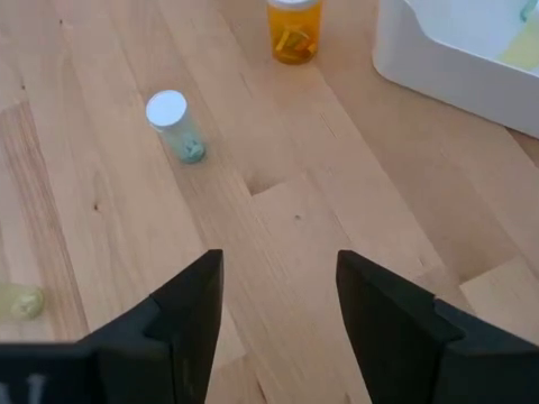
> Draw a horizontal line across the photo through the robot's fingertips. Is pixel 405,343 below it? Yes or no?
yes
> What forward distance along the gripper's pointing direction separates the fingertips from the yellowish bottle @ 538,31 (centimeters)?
~15.3 centimeters
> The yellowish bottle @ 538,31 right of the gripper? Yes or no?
yes
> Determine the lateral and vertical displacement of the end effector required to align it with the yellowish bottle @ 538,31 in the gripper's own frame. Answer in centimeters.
16.9 centimeters to the right / 7.6 centimeters up
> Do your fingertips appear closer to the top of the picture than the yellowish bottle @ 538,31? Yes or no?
no
